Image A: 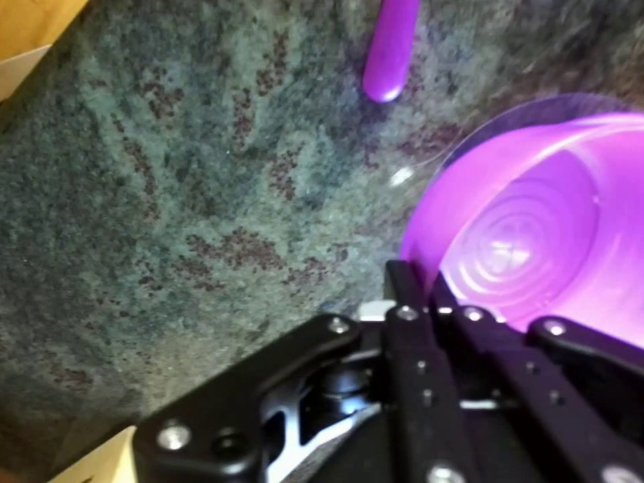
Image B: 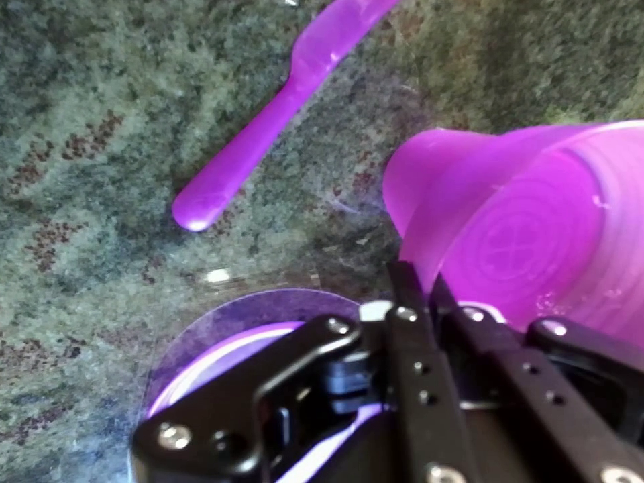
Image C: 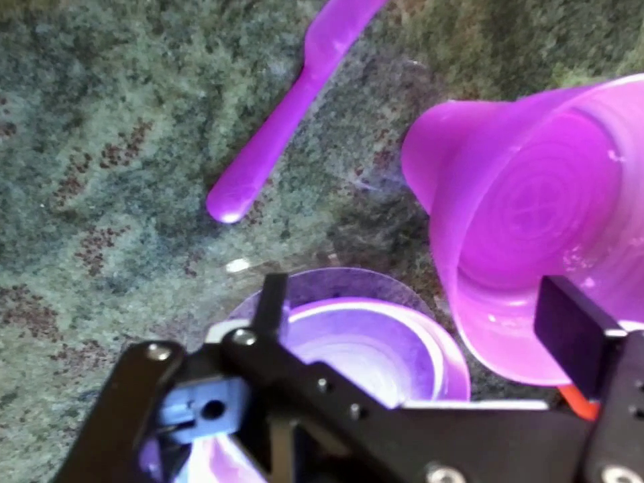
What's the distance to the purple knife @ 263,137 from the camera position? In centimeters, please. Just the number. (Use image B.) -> 24.7
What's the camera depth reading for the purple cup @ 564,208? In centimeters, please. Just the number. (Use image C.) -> 21.6
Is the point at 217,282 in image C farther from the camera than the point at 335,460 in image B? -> Yes
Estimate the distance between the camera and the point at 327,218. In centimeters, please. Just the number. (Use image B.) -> 27.5
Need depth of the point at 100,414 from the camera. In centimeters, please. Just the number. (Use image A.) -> 37.4
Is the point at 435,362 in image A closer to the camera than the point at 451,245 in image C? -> Yes
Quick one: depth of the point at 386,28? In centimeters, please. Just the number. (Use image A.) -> 24.9
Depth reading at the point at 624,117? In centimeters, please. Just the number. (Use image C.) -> 19.3
